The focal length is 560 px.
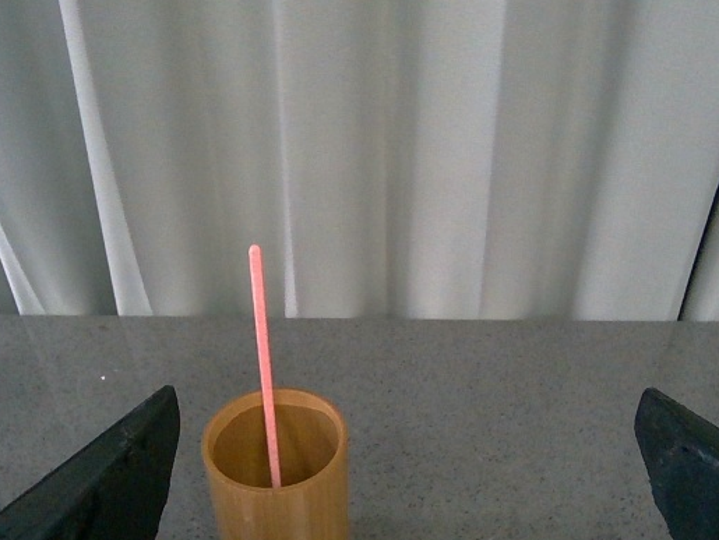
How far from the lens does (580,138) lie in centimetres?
56.0

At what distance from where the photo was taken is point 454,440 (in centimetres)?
47.8

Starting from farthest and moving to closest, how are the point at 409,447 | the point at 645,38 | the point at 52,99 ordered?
the point at 52,99 > the point at 645,38 > the point at 409,447

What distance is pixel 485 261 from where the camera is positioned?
1.980 ft

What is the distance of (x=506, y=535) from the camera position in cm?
39.8

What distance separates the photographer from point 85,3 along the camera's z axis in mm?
465

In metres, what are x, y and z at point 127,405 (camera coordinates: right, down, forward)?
(-0.221, 0.129, 0.523)

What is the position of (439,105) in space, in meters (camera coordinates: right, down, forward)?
(0.075, -0.156, 0.531)

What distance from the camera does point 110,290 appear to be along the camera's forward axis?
2.229 feet

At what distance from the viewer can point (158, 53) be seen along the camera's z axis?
1.675 feet

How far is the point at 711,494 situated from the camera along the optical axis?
8.1cm

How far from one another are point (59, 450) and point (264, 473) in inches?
9.15

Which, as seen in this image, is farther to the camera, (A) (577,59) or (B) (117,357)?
(B) (117,357)

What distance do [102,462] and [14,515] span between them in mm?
12

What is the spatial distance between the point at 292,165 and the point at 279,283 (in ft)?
0.506

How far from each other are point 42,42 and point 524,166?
1.595 feet

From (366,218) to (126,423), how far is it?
0.522 meters

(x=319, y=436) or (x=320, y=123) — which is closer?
(x=319, y=436)

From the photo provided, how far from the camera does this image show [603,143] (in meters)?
0.559

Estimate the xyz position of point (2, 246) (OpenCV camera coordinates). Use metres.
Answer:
(-0.397, -0.026, 0.606)

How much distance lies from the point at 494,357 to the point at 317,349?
0.614 ft

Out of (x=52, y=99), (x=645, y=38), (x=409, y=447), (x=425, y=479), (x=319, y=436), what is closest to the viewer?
(x=319, y=436)

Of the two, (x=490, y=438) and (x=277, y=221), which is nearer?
(x=490, y=438)
